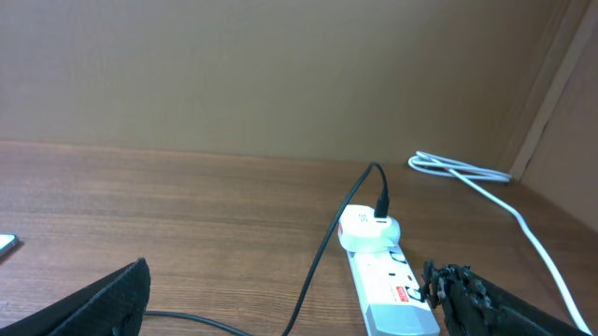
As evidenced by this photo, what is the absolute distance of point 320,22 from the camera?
545 mm

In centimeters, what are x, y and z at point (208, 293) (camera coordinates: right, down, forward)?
(-8.9, 13.0, 30.9)

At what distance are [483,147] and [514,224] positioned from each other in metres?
0.234

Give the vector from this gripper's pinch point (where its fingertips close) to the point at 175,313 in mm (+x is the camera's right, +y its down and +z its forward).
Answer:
(-114, 104, 190)

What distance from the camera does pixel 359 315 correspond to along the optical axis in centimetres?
30.3

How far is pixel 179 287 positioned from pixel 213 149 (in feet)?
1.200

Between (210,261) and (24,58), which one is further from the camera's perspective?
(24,58)

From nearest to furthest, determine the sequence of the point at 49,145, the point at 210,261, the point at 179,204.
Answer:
1. the point at 210,261
2. the point at 179,204
3. the point at 49,145

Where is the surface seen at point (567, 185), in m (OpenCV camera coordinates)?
(0.513, 0.034, 0.567)

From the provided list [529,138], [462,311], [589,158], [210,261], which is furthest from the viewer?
[529,138]

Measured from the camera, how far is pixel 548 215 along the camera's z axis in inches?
21.22

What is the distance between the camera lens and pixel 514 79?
608 millimetres

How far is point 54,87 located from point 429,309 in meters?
0.706

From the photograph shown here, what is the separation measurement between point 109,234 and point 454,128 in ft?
2.147

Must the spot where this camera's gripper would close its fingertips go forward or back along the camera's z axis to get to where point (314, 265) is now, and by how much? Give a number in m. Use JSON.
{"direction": "forward", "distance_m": 0.257}

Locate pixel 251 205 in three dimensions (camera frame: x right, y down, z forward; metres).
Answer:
(-0.068, 0.059, 0.466)

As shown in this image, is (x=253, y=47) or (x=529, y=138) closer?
(x=253, y=47)

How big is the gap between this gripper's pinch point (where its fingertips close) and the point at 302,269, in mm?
272

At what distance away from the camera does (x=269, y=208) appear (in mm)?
462

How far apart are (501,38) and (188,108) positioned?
619mm

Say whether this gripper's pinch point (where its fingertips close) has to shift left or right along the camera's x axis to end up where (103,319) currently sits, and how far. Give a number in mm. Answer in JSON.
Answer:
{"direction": "left", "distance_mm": 47}

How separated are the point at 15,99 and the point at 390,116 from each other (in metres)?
0.728

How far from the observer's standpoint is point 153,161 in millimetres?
571

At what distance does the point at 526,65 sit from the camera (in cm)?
59.8

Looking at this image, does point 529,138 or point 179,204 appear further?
point 529,138

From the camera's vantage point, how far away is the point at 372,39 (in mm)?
561

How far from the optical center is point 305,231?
0.422 meters
